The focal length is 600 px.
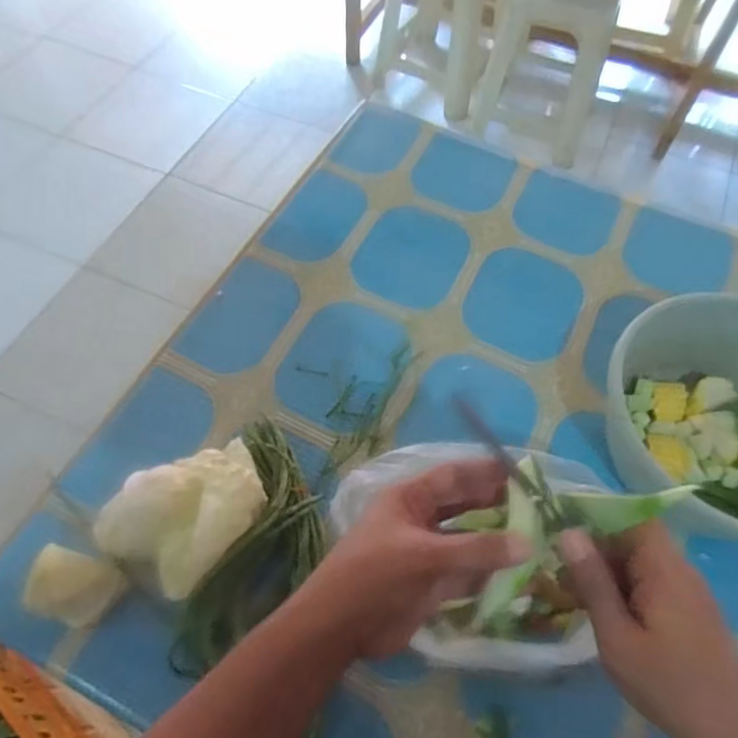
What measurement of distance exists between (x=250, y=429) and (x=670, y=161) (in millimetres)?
1893

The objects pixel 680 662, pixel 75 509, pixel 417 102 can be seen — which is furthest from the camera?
pixel 417 102

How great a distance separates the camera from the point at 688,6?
2.15 metres

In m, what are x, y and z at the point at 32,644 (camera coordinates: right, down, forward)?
(-0.320, 0.261, 0.576)

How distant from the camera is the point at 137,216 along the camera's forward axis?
1.70m

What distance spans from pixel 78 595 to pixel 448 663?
1.049ft

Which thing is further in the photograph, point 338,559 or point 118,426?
point 118,426

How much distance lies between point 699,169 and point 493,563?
6.927ft

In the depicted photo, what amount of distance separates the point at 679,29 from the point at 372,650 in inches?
105.93

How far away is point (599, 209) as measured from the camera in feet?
2.70

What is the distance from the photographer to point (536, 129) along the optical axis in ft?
6.41

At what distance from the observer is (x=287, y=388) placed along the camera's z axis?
2.172 ft

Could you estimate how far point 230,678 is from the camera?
289mm

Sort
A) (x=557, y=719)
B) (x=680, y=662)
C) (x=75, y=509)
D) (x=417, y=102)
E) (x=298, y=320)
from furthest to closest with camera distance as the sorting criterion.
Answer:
(x=417, y=102), (x=298, y=320), (x=75, y=509), (x=557, y=719), (x=680, y=662)

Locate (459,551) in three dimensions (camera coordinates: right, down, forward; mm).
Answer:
(46, 92, 305)

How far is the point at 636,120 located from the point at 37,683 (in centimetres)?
248.4

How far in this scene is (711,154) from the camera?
2004 mm

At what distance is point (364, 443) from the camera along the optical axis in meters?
0.63

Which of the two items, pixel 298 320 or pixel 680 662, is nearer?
pixel 680 662

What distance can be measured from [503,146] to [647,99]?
67.2 cm

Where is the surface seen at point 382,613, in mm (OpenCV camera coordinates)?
(7, 125, 308)

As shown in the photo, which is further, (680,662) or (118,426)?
(118,426)

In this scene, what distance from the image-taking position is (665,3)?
7.208 feet
